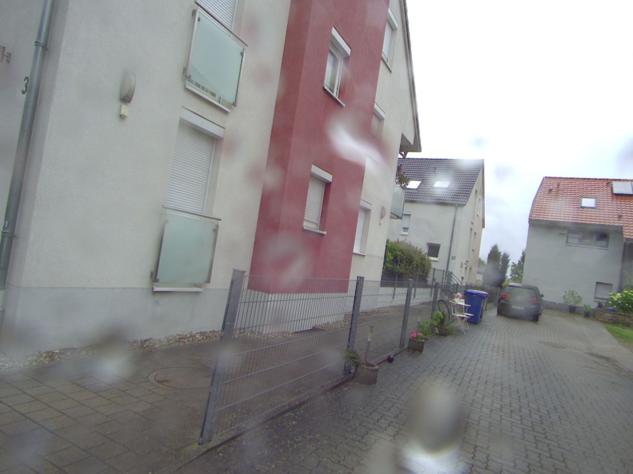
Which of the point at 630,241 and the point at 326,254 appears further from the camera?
the point at 630,241

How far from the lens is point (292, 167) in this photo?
7412 mm

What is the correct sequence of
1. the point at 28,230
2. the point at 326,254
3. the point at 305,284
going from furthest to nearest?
the point at 326,254 → the point at 305,284 → the point at 28,230

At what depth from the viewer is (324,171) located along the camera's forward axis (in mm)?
8346

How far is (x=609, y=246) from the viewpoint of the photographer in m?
24.1

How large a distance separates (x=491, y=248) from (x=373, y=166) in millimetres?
27193

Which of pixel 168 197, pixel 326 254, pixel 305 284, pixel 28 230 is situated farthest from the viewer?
pixel 326 254

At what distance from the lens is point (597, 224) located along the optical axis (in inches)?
935

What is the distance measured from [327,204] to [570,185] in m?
28.0

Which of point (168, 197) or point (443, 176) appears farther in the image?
point (443, 176)

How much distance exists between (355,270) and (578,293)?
68.7 ft

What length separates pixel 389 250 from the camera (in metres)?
14.6

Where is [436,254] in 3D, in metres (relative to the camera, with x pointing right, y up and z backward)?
(8.69, -1.25, -27.66)

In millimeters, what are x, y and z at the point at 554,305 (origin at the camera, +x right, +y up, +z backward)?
(16011, -4413, -25141)

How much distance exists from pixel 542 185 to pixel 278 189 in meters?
29.3

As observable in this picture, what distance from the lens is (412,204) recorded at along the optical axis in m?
26.1

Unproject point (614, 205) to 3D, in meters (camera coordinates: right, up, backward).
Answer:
(20.21, 2.03, -25.25)

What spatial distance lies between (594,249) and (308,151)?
977 inches

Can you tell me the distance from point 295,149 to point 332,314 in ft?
13.0

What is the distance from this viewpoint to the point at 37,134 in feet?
14.7

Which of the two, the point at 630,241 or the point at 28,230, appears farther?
the point at 630,241

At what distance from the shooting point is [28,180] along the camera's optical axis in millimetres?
4484

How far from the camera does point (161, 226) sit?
568 cm
